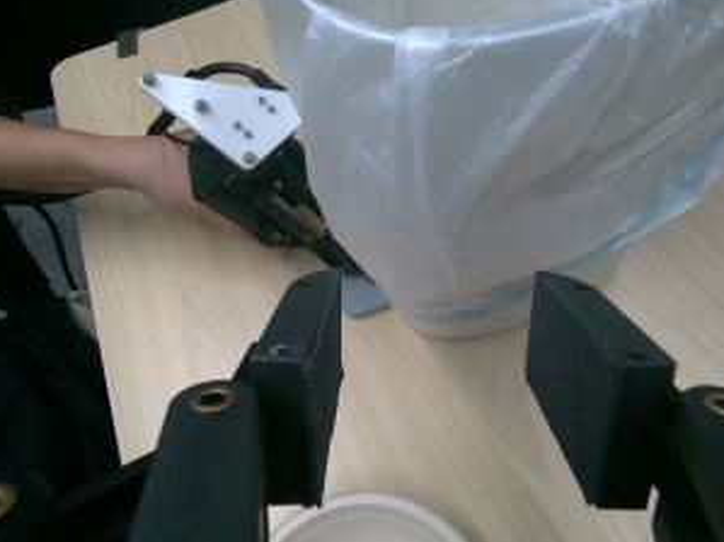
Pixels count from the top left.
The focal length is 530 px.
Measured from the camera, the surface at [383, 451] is 327 millimetres away.
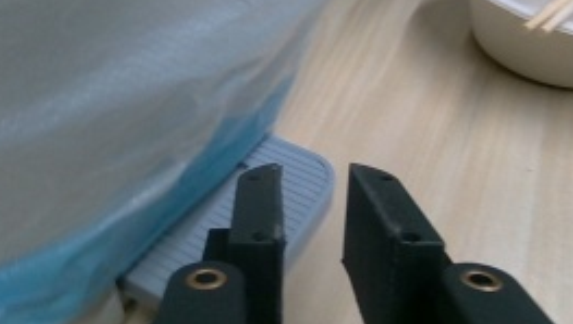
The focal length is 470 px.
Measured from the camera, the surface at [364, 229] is 88 millimetres away.
